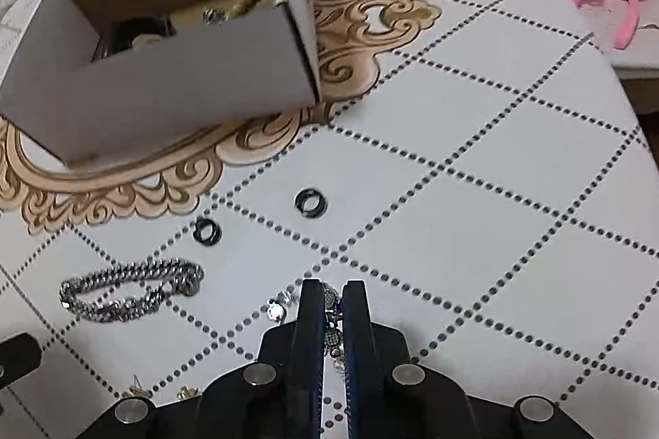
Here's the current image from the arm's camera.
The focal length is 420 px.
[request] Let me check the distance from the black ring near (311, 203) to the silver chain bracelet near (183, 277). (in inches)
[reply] 2.7 inches
